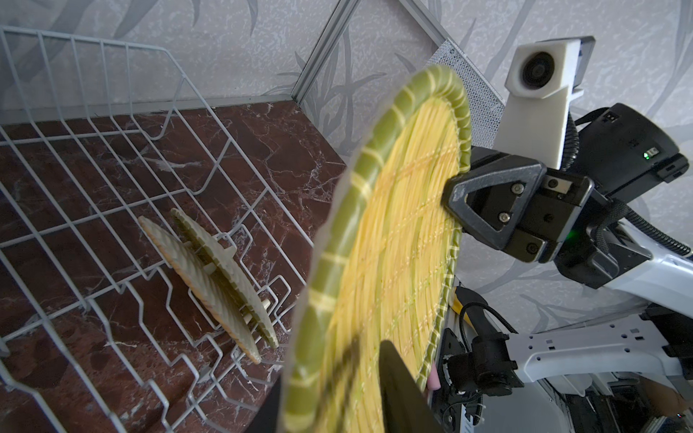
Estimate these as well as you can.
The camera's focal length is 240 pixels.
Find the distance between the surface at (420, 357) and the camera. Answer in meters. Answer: 0.165 meters.
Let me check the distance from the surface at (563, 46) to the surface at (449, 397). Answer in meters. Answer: 0.563 meters.
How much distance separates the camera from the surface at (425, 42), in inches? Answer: 23.6 inches.
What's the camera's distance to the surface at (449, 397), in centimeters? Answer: 49.2 centimeters.
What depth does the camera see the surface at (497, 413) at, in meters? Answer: 0.581 meters.
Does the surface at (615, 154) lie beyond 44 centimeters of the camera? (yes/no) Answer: No.
